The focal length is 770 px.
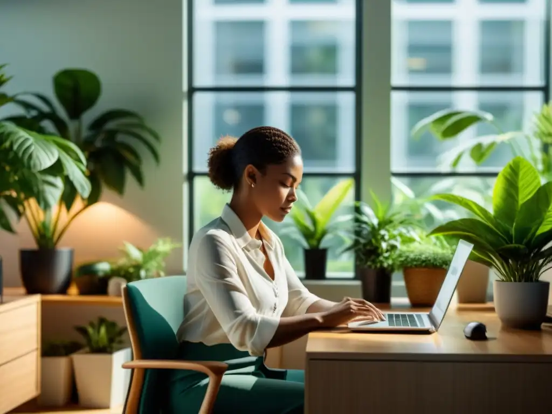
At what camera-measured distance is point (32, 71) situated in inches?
201

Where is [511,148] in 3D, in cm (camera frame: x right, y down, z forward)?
(157, -39, 512)

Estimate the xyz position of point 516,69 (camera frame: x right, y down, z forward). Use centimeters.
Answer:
(161, -92, 516)

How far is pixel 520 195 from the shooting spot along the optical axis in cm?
252

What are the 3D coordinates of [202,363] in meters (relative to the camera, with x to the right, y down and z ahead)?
(-0.20, 0.43, 2.12)

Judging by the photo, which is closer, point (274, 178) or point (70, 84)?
point (274, 178)

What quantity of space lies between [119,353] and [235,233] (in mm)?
2419

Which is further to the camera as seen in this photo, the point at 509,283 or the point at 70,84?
the point at 70,84

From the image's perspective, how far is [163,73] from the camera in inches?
199

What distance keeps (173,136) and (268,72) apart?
78cm

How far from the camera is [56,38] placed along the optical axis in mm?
5090

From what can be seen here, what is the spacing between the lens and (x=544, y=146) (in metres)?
4.99

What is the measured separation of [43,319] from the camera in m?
4.91

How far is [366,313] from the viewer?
2.21 meters

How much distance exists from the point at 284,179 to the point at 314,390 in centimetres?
68

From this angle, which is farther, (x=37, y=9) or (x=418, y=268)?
(x=37, y=9)

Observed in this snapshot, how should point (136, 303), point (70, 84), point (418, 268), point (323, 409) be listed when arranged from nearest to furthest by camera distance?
1. point (323, 409)
2. point (136, 303)
3. point (418, 268)
4. point (70, 84)

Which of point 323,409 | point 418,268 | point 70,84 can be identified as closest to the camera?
point 323,409

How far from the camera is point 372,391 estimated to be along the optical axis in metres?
1.90

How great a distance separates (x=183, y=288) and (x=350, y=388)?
2.79 feet

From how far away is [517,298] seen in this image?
2432 millimetres

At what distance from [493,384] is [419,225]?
2398 mm

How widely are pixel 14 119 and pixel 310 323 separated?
10.1ft
